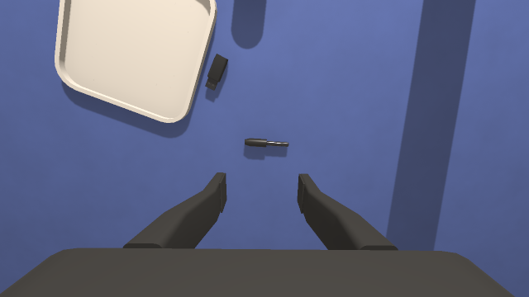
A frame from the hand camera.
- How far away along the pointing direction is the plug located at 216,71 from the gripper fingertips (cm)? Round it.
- Approx. 13 centimeters.
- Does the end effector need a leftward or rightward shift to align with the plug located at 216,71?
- It's left for the plug located at 216,71.
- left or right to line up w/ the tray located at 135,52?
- Left, judging by the image.
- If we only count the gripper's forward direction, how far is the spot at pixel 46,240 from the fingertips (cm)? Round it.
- About 14 centimeters along the axis.
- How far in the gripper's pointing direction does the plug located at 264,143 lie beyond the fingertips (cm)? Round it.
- Roughly 13 centimeters ahead of the tips.
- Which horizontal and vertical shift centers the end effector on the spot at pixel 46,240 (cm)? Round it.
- Move 34 centimeters to the left and 16 centimeters down.
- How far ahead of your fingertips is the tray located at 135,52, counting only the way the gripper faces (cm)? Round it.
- That'd be 13 centimeters.
